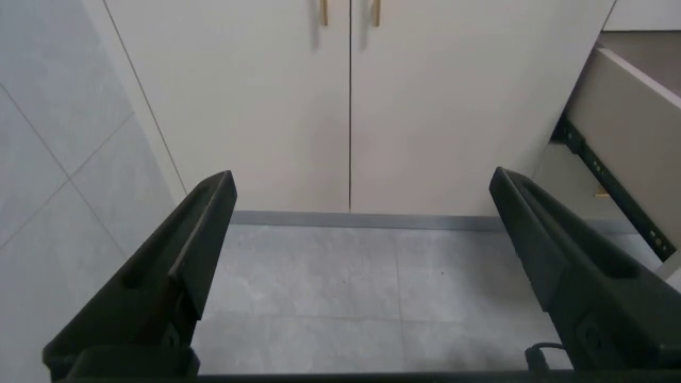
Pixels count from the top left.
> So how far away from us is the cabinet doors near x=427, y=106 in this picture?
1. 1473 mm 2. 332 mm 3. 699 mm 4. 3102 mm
3
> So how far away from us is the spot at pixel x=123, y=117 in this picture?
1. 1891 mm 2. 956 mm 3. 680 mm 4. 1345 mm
3
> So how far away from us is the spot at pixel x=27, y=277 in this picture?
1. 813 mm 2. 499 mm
2
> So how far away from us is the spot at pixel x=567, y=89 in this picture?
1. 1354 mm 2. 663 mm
2
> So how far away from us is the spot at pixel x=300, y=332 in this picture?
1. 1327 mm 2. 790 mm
2
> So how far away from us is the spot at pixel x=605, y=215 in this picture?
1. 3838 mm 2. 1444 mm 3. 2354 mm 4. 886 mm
4
